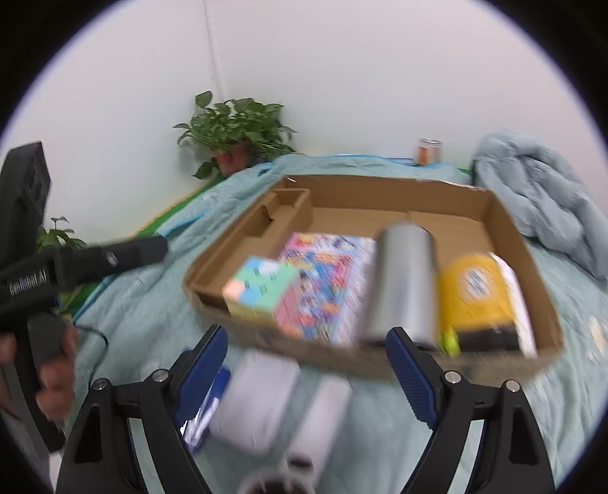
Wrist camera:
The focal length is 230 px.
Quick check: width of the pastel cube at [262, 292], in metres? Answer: Around 0.074 m.
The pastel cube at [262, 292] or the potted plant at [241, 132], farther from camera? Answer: The potted plant.
